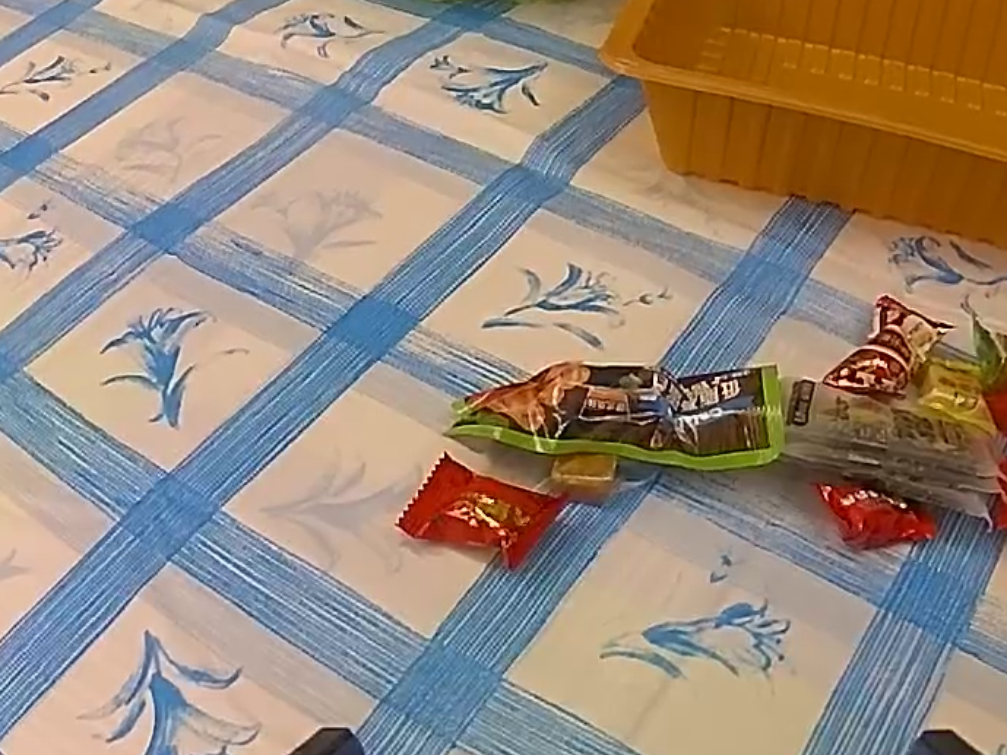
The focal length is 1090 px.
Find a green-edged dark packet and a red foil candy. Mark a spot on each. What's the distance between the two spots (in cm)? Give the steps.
Green-edged dark packet: at (621, 411), depth ≈ 36.0 cm
Red foil candy: at (459, 510), depth ≈ 34.5 cm
Offset in the image plane ≈ 6.1 cm
Depth offset = 36.0 - 34.5 = 1.5 cm
Distance = √(offset in the image plane² + depth offset²) = √(6.1² + 1.5²) = 6.3 cm
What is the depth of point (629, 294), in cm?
43.9
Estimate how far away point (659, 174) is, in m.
0.49
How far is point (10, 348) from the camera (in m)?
0.39
